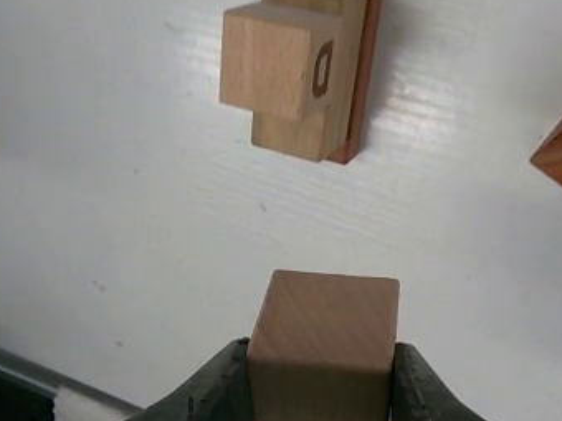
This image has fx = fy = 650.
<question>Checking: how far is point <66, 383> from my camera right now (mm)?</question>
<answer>Looks like 439 mm.</answer>
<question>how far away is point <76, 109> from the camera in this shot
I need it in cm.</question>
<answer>34.5 cm or so.</answer>
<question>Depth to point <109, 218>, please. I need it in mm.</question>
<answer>Close to 365 mm.</answer>
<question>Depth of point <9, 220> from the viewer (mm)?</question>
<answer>That's 397 mm.</answer>
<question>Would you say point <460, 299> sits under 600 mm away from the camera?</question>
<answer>yes</answer>
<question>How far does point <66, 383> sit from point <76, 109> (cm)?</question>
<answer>Best guess: 19.5 cm.</answer>
